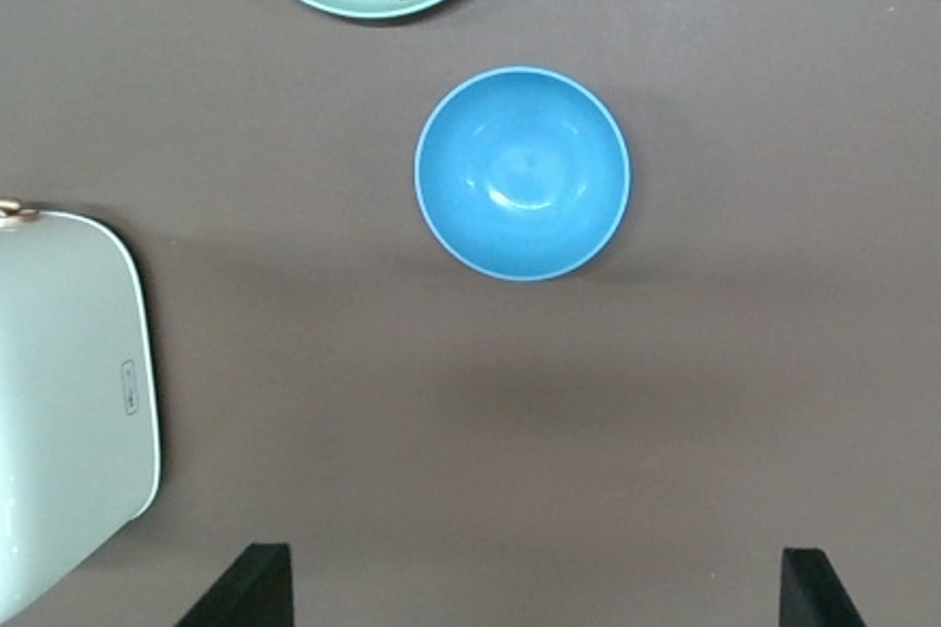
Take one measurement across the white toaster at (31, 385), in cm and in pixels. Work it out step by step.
Actual size: about 24.8 cm
Opposite edges: (31, 210), (31, 602)
Size in the image = 602 - 210 = 392 px
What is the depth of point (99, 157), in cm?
57.5
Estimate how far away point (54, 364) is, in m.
0.487
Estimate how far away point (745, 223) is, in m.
0.575
